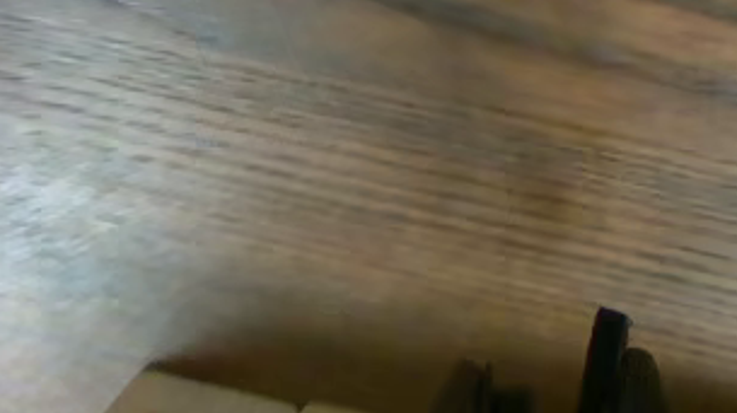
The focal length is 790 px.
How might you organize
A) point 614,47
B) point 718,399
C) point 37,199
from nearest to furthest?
point 614,47 < point 718,399 < point 37,199

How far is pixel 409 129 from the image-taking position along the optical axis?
0.356 feet

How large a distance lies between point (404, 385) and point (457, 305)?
0.020m

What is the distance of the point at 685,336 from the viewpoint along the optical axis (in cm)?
11.2

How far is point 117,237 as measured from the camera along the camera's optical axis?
0.135m

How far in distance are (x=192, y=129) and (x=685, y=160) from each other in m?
0.070

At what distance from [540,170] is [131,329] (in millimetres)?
78

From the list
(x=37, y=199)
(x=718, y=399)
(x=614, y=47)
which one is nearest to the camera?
(x=614, y=47)

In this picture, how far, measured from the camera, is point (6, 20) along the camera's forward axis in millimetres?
121

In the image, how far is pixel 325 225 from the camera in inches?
4.78

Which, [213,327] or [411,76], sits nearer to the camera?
[411,76]

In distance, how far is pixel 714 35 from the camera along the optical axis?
3.49 inches

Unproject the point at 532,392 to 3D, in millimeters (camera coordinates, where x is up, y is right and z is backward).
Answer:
(-29, 26, -125)

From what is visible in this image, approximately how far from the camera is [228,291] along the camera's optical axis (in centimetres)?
13.4

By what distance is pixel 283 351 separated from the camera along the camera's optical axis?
137 millimetres

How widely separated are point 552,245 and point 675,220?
0.018m

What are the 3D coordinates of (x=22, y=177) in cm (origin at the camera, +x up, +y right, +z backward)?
(0.5, -5.4, -13.5)

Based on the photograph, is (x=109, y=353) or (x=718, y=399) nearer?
(x=718, y=399)

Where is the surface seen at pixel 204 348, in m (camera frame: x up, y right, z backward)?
(-0.024, -0.027, -0.142)

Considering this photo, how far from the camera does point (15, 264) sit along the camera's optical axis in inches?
5.73

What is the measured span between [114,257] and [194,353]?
0.021 metres

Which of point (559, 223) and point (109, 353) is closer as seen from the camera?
point (559, 223)

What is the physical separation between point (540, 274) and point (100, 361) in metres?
0.082
